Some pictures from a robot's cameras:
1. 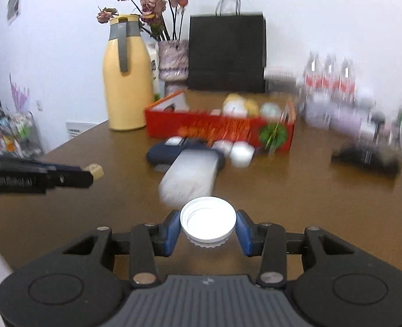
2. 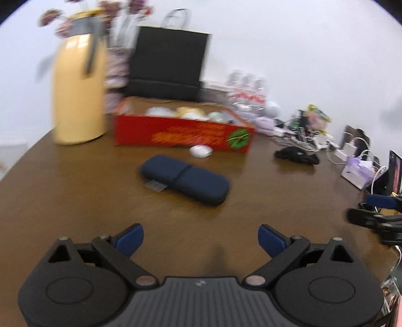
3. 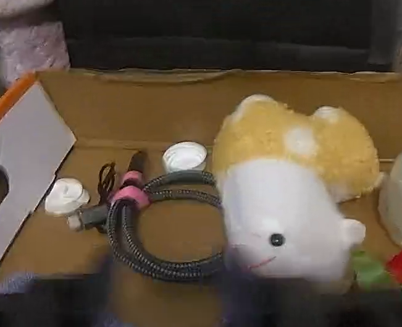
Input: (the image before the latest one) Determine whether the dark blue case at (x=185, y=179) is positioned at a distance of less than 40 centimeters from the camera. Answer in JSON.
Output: {"estimate": true}
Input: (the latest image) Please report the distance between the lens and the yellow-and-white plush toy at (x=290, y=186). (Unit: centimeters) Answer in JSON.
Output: {"estimate_cm": 21.5}
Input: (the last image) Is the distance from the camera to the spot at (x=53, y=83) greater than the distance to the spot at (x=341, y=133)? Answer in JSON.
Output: {"estimate": true}
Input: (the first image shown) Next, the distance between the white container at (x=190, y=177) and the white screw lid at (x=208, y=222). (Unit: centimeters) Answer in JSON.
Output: {"estimate_cm": 15.4}
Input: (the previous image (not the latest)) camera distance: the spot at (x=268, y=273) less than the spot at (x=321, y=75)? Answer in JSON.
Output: {"estimate": true}
